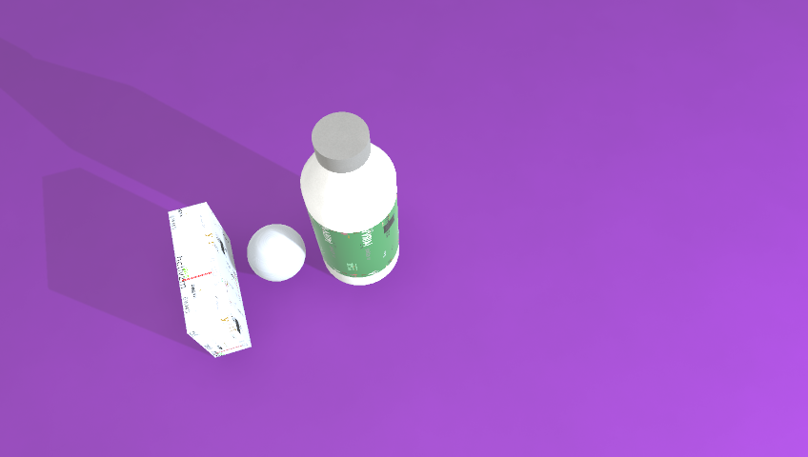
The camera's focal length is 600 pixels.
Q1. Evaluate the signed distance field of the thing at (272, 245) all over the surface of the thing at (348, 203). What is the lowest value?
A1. 1 cm.

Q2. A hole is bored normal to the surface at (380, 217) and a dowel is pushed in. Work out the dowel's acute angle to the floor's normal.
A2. 90°.

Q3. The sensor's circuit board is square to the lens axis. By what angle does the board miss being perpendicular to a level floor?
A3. 64°.

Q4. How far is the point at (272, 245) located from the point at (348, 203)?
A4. 9 cm.

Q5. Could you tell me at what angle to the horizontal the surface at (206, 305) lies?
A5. 0°.

